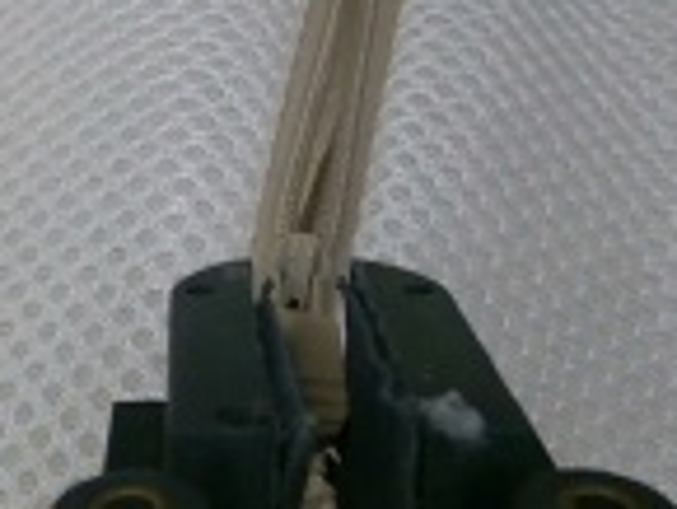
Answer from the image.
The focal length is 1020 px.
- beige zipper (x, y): (347, 67)
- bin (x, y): not found
